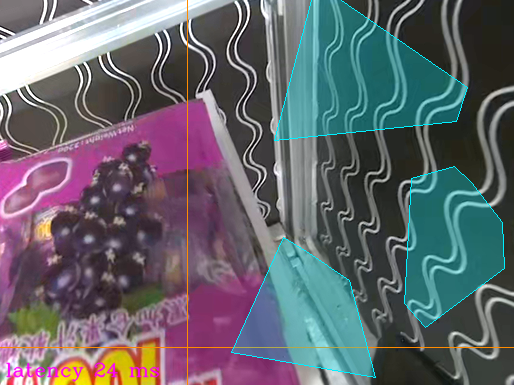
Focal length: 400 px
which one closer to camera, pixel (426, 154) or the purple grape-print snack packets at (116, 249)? the purple grape-print snack packets at (116, 249)
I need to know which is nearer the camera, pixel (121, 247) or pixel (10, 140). pixel (121, 247)
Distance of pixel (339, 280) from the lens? roughly 60.8 cm
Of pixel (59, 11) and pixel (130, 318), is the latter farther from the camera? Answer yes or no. no
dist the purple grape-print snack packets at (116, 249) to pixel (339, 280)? roughly 48.0 cm
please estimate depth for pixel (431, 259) roughly 36.0 cm
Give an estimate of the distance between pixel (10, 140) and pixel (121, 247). roughly 29.1 cm
